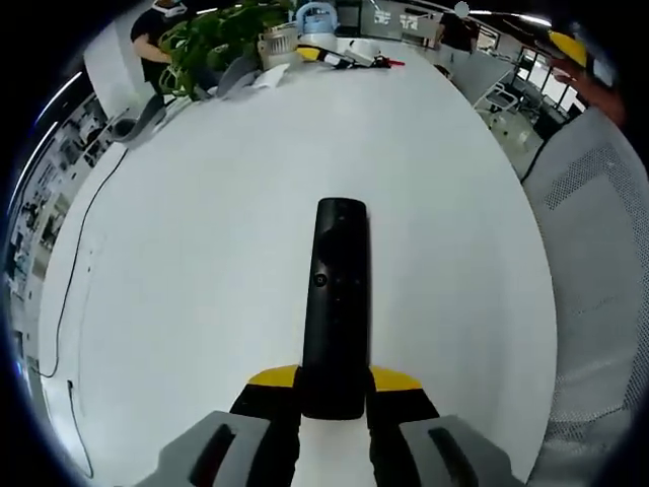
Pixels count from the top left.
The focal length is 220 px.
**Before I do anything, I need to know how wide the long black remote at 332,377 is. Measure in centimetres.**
3.5 centimetres

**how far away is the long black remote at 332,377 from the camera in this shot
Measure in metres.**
0.099 metres

